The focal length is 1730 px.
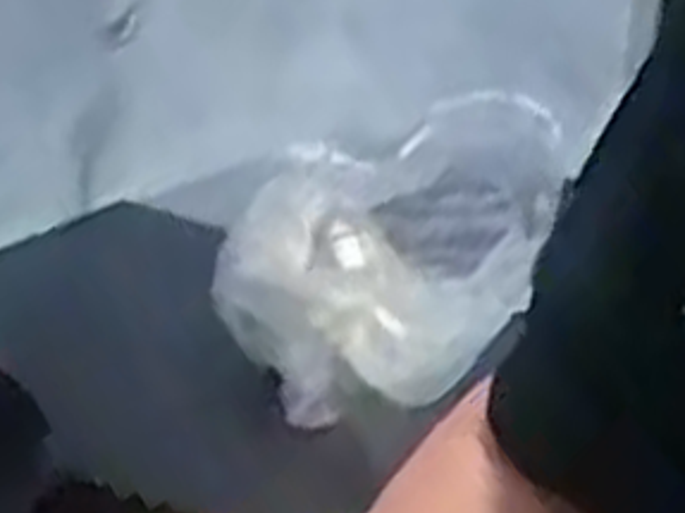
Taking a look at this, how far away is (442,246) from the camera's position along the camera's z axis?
98.7 cm

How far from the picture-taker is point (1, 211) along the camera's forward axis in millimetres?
1333

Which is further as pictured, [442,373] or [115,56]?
[115,56]

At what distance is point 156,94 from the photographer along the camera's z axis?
1421 mm

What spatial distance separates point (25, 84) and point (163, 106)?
6.45 inches

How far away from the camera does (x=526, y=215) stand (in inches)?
39.66

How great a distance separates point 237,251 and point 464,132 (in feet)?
0.51

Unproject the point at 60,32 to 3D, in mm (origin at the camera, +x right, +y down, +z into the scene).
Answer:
(-208, -166, 1286)

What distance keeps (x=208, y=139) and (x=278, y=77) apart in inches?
4.51

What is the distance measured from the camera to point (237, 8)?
59.29 inches

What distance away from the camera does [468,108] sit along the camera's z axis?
1006 millimetres

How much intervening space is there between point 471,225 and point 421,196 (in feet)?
0.12

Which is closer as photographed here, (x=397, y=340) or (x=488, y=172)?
(x=397, y=340)

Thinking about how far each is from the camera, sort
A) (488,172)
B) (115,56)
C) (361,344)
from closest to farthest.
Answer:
(361,344) → (488,172) → (115,56)

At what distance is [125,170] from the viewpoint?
137.3 centimetres

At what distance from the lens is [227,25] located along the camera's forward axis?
4.946 feet

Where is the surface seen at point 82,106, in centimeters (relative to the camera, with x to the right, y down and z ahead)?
(-20.4, -11.8, 135.9)

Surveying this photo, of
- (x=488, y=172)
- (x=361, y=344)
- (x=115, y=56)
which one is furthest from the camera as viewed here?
(x=115, y=56)

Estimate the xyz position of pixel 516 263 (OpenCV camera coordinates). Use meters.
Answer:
(0.099, 0.004, 0.975)

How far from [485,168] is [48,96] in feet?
1.46

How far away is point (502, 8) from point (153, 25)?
14.48 inches

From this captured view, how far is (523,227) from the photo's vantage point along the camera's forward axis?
1002mm
